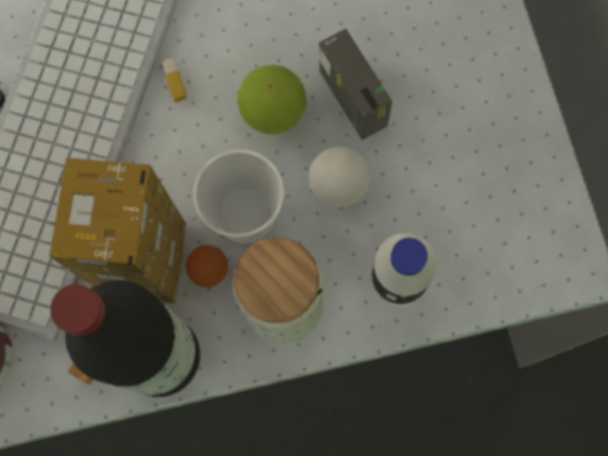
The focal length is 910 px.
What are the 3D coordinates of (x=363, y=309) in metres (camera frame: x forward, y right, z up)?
(0.854, 0.055, -0.076)

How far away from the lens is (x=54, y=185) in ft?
2.856

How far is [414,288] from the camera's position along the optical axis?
0.777m

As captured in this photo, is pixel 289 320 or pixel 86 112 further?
pixel 86 112

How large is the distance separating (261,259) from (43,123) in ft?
0.989

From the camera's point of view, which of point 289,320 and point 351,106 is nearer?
point 289,320

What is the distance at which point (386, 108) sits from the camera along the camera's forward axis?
839 millimetres

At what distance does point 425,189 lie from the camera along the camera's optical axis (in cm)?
87.9

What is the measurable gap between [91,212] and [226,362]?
0.229m

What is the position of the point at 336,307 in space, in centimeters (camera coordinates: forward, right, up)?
(85.5, 3.0, -7.4)

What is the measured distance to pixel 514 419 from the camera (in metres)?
1.729

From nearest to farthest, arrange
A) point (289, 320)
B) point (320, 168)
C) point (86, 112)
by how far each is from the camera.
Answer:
point (289, 320), point (320, 168), point (86, 112)

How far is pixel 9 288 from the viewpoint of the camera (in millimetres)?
848

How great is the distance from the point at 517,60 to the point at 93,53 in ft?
1.388

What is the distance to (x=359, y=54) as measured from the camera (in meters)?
0.839

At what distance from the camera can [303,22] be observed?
3.028 feet

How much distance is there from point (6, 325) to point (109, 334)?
293 millimetres
